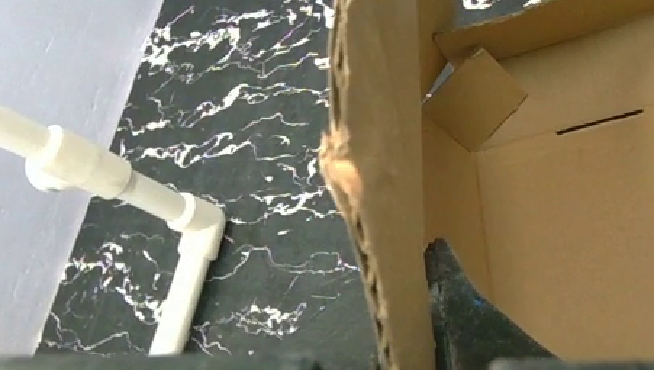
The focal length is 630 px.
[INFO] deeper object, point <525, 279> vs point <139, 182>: Point <139, 182>
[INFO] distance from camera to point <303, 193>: 22.0 inches
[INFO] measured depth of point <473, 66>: 15.4 inches
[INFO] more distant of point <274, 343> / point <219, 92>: Point <219, 92>
